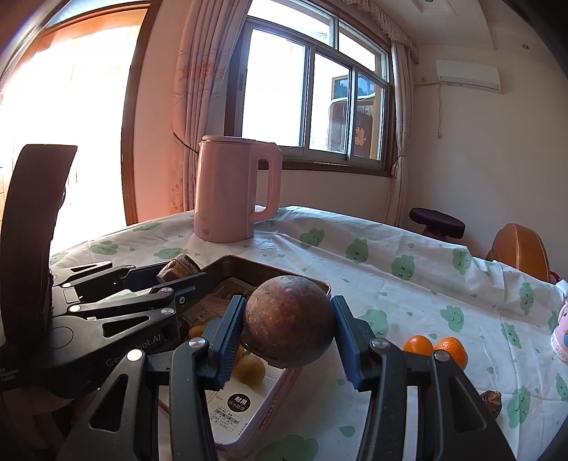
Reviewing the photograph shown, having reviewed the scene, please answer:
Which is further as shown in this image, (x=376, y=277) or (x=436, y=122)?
(x=436, y=122)

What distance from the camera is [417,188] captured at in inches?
82.78

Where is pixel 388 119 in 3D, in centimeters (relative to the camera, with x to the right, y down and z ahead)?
(108.9, -132.6, 185.6)

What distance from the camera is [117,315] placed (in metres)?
0.085

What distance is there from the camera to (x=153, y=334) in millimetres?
81

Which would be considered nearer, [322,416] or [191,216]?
[322,416]

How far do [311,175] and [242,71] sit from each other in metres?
0.845

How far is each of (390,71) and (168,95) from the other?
2242mm

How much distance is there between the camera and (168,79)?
0.698m

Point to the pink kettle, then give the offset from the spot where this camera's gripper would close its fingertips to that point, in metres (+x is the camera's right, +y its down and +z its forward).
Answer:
(231,192), offset (-0.108, -0.138, 0.277)

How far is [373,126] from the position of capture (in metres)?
1.897

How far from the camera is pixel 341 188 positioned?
1.693 metres

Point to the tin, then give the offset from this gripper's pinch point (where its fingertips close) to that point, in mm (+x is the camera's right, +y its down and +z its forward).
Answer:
[284, 387], offset (-3, 68, 6)

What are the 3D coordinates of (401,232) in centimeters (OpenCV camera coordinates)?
(22.7, -2.4, 38.8)

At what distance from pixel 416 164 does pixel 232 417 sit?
2661mm

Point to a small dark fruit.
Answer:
[492,403]

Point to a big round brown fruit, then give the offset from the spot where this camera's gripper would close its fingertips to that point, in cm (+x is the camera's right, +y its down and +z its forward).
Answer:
(289,319), offset (0.0, -0.4, -3.9)

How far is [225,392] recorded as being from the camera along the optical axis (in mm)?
148

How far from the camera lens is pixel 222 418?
12.4cm

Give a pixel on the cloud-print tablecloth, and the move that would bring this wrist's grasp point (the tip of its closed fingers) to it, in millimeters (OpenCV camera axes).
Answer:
[408, 284], offset (206, 31, 194)

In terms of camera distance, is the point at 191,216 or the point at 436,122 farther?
the point at 436,122

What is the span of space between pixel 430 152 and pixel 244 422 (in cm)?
265.9
